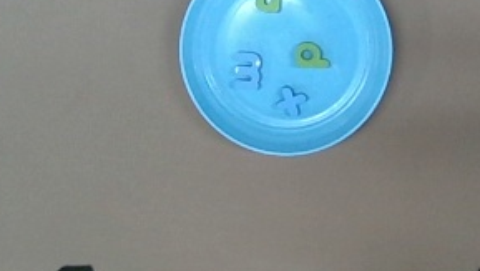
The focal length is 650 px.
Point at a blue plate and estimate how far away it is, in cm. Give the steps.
Location: (347, 105)
Endpoints: (180, 50), (392, 50)
Size in the image = 392 - 180 = 212 px
True size ≈ 20.0 cm
Depth = focal length × true size / size in the image = 650 × 20.0 / 212 = 61.3 cm
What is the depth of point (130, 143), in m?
0.642
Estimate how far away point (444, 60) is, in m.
0.635
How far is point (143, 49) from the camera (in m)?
0.629
